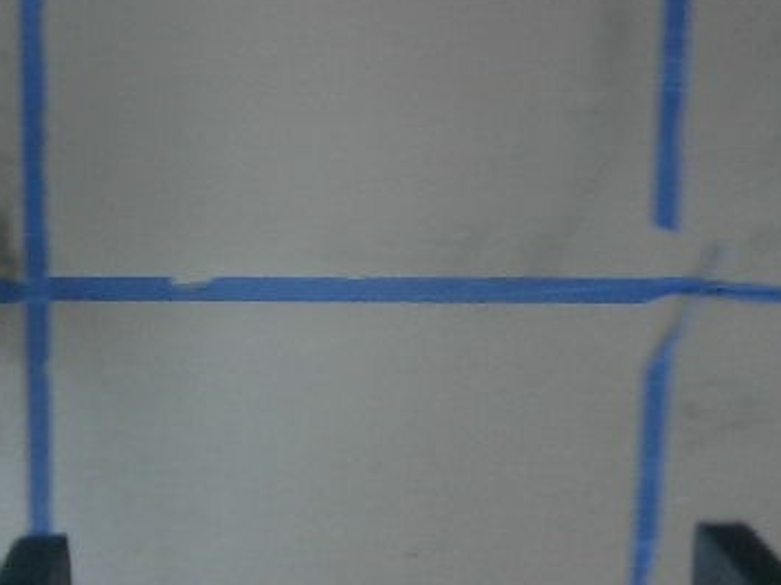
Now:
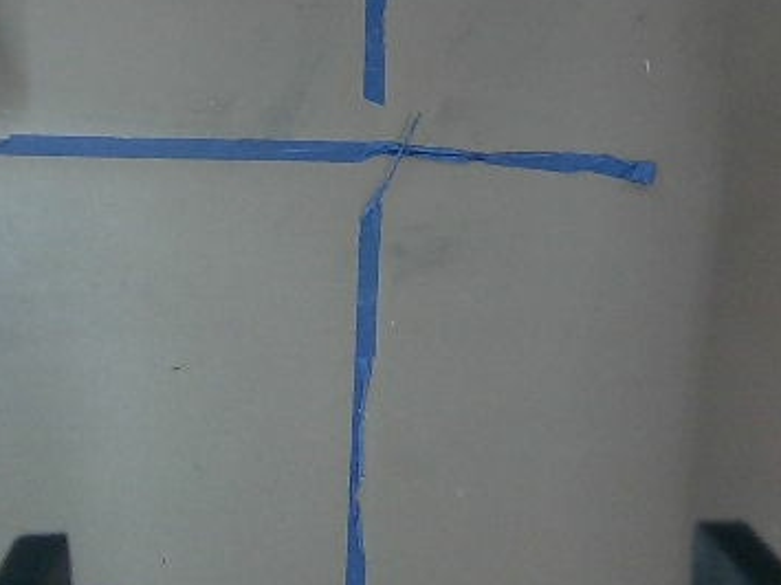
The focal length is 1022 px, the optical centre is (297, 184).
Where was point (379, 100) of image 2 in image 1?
[672, 226]
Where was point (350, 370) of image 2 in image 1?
[631, 555]
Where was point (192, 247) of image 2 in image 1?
[436, 409]
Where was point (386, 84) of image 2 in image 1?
[681, 207]
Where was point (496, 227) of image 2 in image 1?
out of view
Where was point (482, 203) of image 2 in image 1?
out of view
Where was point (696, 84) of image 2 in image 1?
out of view
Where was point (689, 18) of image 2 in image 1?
out of view
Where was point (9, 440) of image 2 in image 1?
out of view
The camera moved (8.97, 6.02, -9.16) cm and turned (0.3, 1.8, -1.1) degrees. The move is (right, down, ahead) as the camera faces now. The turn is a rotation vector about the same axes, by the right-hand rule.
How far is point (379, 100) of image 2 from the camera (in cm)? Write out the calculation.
In image 1: (672, 226)
Lens distortion: small
Without the rotation = (672, 226) rotated by (-0.3, -1.8, 1.1) degrees = (635, 238)
Disparity in x = 635 − 379 = 256 px
Pixels from centre = 635 − 297 = 338 px
Depth = (focal length × move right − pixels from centre × move ahead) / disparity = (1022 × 8.97 − 338 × (-9.16)) / 256 = (9167.34 − (-3096.08)) / 256 = 12263.42 / 256 = 47.9 cm
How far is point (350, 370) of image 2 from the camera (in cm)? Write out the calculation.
In image 1: (631, 555)
Lens distortion: small
Without the rotation = (631, 555) rotated by (-0.3, -1.8, 1.1) degrees = (589, 563)
Disparity in x = 589 − 350 = 239 px
Pixels from centre = 589 − 297 = 292 px
Depth = (focal length × move right − pixels from centre × move ahead) / disparity = (1022 × 8.97 − 292 × (-9.16)) / 239 = (9167.34 − (-2674.72)) / 239 = 11842.06 / 239 = 49.5 cm
